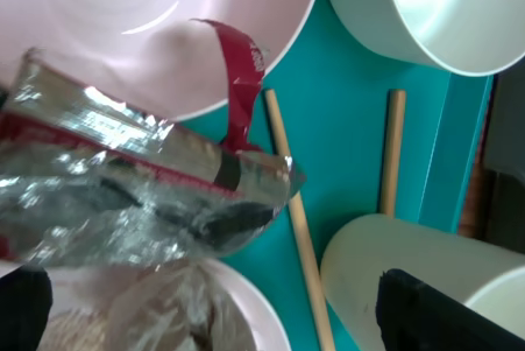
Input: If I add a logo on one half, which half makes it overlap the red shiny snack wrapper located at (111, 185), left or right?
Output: left
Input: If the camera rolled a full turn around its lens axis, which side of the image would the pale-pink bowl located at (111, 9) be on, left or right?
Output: left
